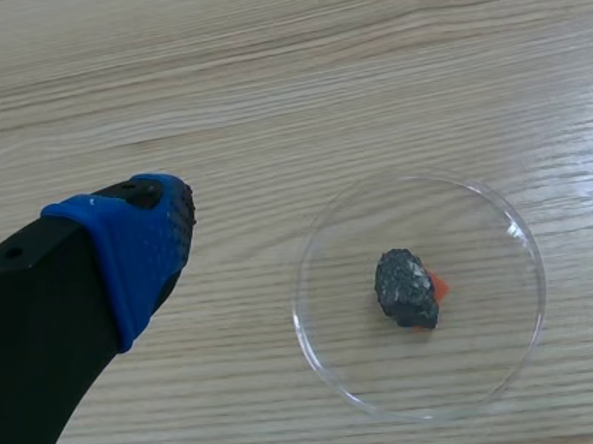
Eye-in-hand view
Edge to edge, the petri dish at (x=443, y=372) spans 9 cm.
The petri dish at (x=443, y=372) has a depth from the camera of 20 cm.
